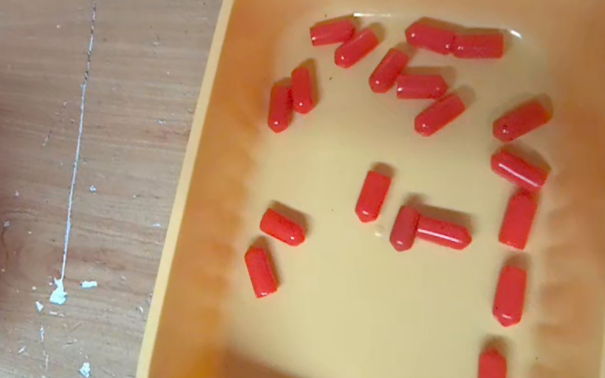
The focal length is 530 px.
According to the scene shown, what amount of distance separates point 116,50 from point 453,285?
0.236 m

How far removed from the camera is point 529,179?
0.864ft

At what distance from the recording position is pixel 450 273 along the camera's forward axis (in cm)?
26.6

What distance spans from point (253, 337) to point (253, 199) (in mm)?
67

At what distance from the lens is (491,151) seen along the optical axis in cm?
27.4

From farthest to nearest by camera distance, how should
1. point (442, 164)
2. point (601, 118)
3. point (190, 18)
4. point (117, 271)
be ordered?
point (190, 18)
point (117, 271)
point (442, 164)
point (601, 118)

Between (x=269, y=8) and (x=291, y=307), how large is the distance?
144mm

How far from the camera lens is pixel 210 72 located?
0.240 meters

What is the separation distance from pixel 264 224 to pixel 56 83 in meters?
0.172

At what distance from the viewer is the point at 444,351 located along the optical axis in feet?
0.855

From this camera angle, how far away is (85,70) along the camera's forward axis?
32.7cm

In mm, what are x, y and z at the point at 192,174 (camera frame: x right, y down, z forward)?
(-50, -7, 231)

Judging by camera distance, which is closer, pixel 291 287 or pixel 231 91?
pixel 231 91

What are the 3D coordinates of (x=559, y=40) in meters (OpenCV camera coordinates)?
(0.118, -0.066, 0.265)

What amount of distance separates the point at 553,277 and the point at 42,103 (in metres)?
0.303

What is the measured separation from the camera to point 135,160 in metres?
0.309

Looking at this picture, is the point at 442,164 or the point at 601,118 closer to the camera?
the point at 601,118

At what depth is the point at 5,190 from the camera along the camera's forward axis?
0.320 meters

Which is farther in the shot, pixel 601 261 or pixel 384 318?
pixel 384 318

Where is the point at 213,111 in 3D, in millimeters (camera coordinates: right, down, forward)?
(-43, -34, 241)

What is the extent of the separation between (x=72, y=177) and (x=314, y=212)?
154 millimetres

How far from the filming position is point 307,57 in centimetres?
29.8

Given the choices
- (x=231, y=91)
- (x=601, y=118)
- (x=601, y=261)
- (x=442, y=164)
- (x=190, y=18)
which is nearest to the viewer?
(x=601, y=261)
